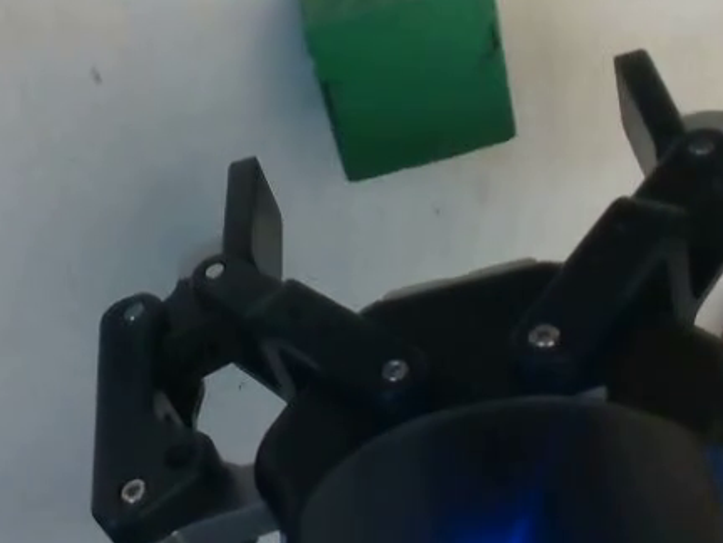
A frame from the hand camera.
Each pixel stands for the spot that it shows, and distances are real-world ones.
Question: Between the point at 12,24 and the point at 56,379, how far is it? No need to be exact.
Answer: 15 centimeters

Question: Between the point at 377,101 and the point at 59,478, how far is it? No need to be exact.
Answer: 24 centimeters

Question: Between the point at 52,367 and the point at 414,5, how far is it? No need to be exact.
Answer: 21 centimeters

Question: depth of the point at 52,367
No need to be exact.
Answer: 38 centimeters

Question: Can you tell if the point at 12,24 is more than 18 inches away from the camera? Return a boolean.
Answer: false

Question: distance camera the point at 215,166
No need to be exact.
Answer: 34 centimeters

